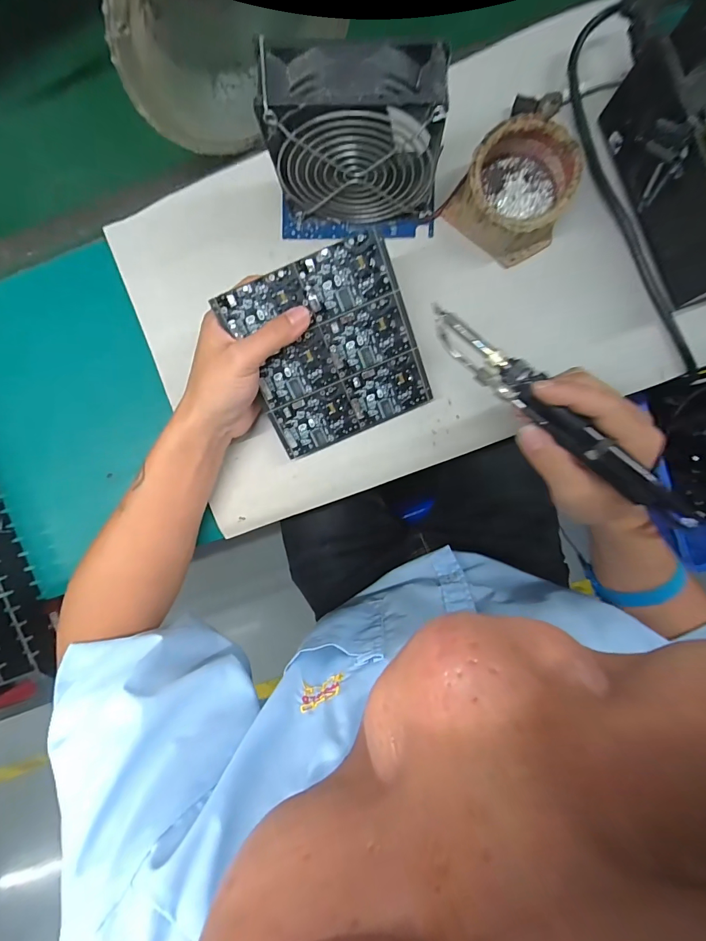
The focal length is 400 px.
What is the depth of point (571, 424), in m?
0.258
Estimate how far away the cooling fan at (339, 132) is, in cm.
29.8
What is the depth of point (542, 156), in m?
0.306
